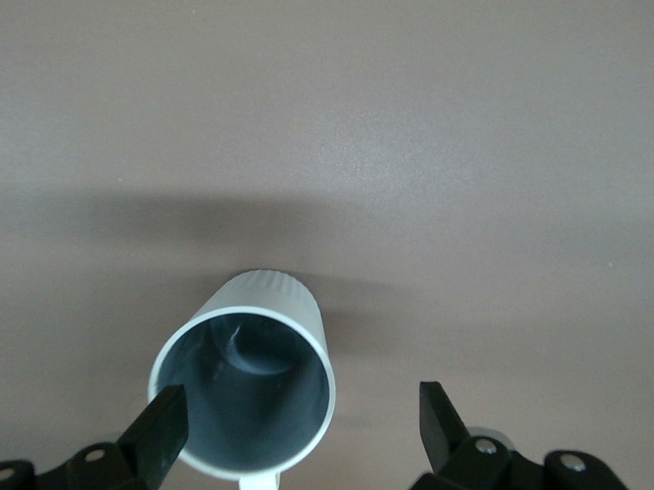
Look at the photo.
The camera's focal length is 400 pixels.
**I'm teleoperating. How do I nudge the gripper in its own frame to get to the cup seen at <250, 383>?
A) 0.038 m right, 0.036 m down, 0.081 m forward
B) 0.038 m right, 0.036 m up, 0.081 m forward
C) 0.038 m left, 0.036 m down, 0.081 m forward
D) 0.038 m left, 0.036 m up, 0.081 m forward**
C

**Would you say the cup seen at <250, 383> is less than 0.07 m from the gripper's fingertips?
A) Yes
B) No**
B

